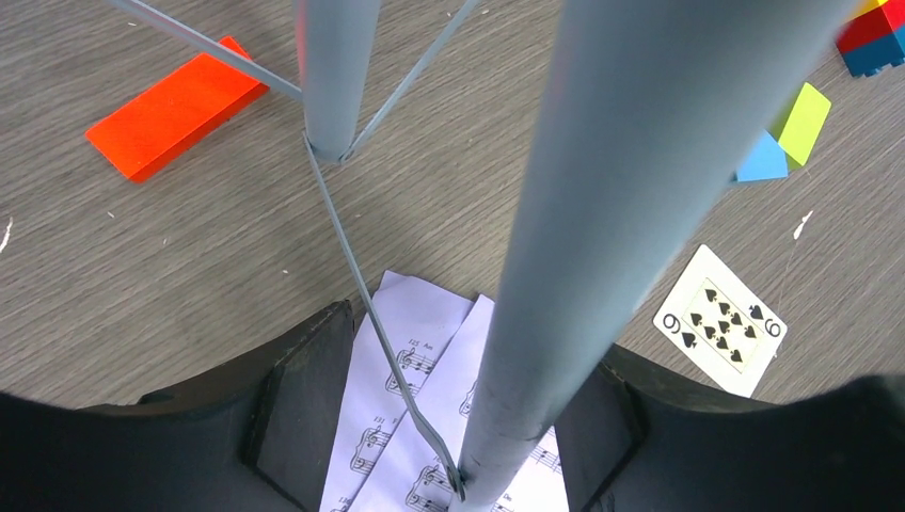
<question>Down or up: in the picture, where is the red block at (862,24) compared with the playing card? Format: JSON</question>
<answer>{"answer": "up"}</answer>
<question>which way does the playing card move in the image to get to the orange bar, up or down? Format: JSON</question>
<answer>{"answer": "up"}</answer>
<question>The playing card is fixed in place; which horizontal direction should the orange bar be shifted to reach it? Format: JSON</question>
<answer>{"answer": "right"}</answer>
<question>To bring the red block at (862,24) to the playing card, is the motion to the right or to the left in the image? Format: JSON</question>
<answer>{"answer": "left"}</answer>
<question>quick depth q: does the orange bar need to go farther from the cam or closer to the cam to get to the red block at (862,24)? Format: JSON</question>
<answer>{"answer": "farther"}</answer>
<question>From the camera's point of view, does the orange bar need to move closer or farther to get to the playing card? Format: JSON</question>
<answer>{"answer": "farther"}</answer>
